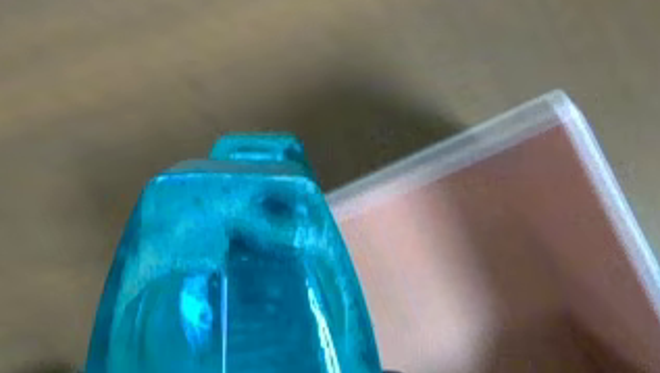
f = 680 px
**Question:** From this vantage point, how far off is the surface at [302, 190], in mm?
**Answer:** ~89 mm

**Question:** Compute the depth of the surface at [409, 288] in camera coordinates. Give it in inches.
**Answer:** ~16.9 in

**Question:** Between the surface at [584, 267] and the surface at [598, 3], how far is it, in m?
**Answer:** ~0.202 m

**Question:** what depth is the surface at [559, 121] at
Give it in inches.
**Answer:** ~14.5 in

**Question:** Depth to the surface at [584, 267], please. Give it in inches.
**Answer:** ~16.1 in

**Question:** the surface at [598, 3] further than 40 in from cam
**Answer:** no

